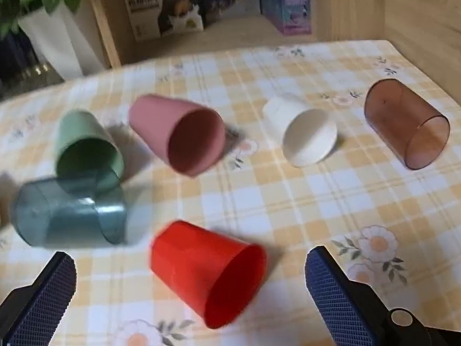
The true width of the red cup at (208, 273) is 5.5 cm.
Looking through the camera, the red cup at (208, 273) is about 18.2 cm away.
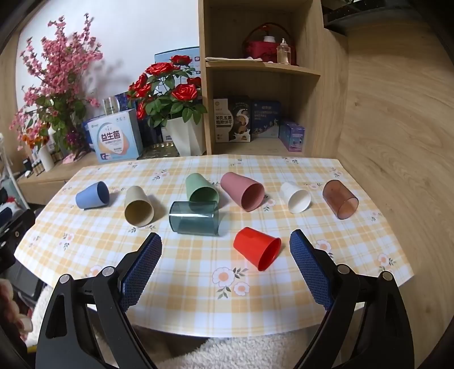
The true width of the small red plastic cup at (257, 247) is 5.4 cm.
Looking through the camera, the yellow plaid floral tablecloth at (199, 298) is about 24.5 cm away.
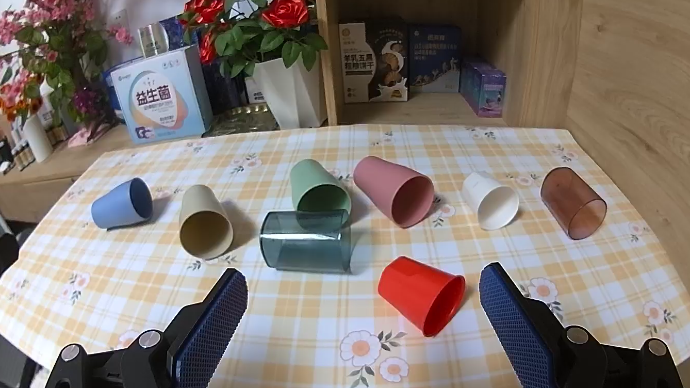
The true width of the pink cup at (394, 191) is 6.4 cm.
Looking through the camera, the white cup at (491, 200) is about 40.5 cm away.
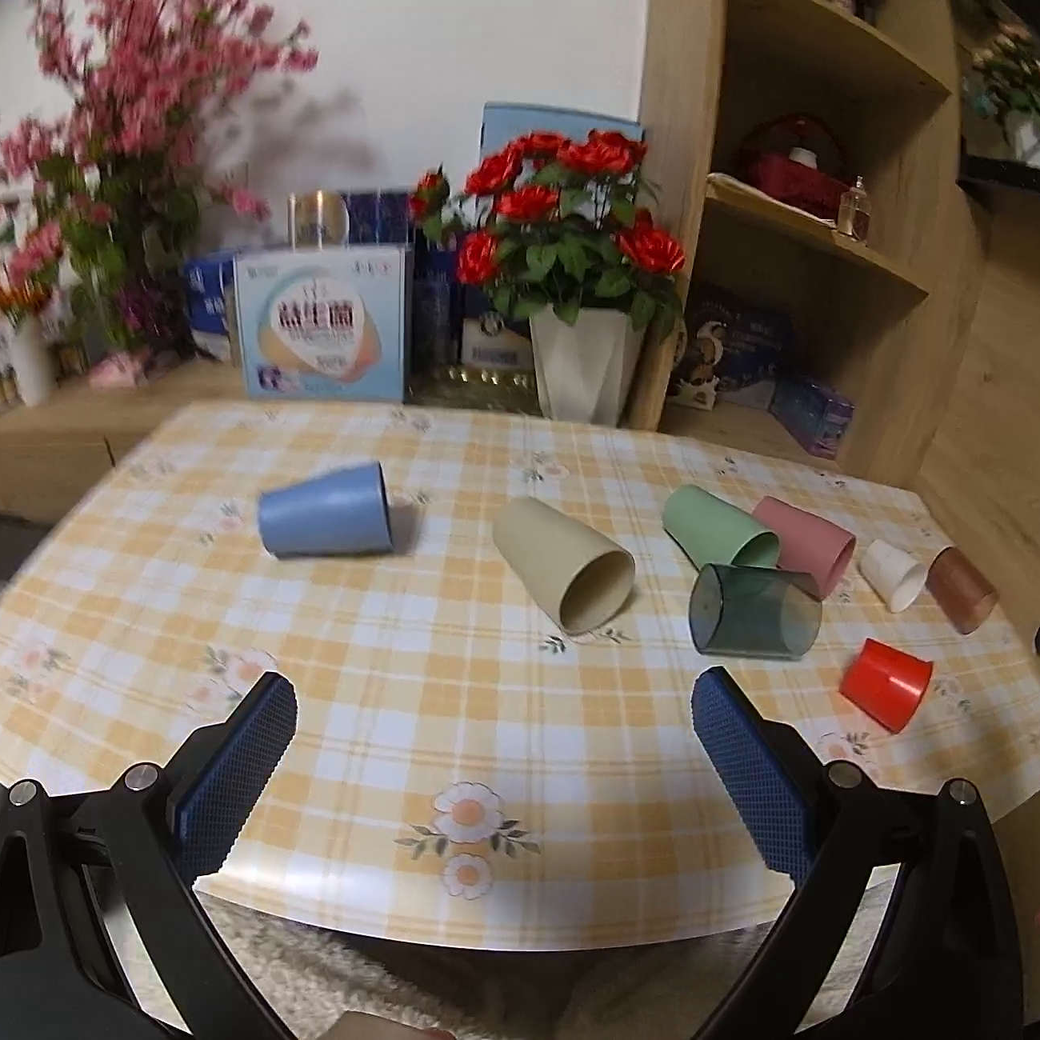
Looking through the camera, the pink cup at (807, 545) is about 39.0 cm away.
